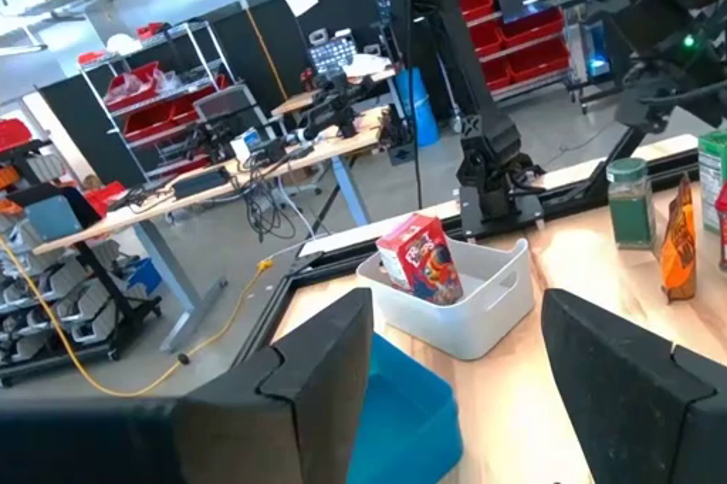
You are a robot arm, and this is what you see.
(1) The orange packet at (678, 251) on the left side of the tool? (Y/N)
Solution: N
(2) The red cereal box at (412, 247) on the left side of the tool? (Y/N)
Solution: Y
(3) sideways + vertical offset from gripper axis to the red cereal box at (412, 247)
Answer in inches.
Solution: left 0.7 inches, down 5.5 inches
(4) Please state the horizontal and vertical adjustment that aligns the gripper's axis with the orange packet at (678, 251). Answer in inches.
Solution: right 9.5 inches, down 4.5 inches
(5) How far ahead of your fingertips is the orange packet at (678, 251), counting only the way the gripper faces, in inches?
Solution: 12.5 inches
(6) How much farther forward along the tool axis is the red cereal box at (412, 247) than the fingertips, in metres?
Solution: 0.395 metres
